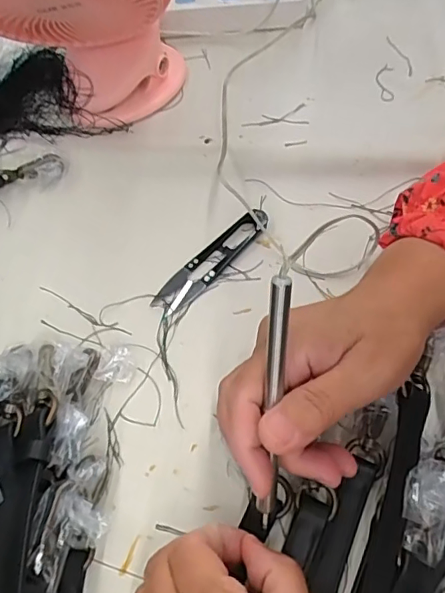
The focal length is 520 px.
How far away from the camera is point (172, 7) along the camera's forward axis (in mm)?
452

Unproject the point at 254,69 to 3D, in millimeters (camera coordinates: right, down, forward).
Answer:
(28, -193, 430)

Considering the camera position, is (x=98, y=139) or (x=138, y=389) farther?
(x=98, y=139)

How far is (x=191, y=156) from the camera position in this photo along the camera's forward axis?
394mm

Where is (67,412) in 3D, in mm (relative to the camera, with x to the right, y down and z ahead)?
(-85, 64, 287)

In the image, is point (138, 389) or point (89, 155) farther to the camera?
point (89, 155)

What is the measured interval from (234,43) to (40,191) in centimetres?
23.2

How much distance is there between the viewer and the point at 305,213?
385 mm

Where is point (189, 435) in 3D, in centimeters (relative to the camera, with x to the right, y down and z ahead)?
(-2.0, 8.1, 31.0)

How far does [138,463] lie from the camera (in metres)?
0.30

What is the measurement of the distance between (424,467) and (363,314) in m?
0.09

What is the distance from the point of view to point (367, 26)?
0.47 metres

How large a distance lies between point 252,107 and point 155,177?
10.6cm

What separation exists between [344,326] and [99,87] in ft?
0.93

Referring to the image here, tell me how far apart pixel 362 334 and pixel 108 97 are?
0.29 m

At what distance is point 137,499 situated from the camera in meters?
0.29

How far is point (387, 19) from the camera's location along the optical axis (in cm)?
47.8

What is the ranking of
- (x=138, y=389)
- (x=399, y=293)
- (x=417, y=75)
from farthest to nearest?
(x=417, y=75) > (x=138, y=389) > (x=399, y=293)

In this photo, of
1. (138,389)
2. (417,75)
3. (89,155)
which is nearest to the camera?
(138,389)

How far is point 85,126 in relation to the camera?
0.41 m

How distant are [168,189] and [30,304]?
5.14 inches

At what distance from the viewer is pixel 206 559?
23.3 cm

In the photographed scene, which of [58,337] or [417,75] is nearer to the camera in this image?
[58,337]
